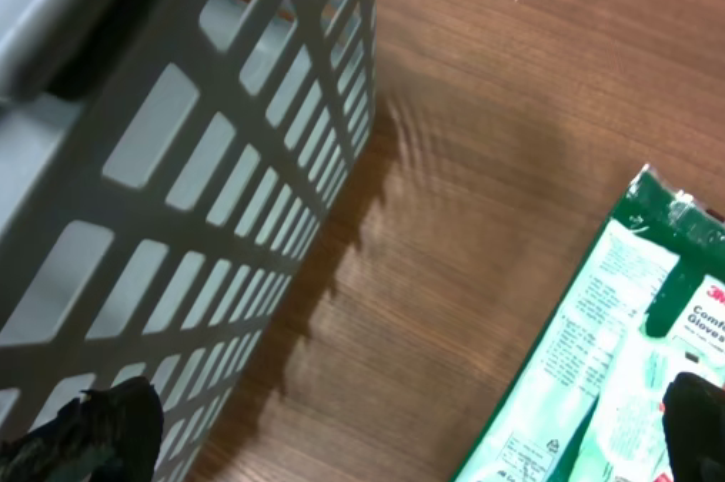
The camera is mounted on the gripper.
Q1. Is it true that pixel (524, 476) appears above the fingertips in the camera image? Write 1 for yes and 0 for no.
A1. 0

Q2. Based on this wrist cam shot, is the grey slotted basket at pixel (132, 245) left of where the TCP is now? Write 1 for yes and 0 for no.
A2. 1

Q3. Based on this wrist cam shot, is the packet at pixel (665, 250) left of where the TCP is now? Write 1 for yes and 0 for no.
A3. 0

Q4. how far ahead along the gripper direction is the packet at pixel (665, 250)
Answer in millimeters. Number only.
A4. 214

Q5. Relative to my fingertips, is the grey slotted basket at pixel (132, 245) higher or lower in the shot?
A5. higher

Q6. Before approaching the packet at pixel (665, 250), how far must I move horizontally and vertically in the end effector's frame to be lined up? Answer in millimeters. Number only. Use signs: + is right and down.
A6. 168, 75

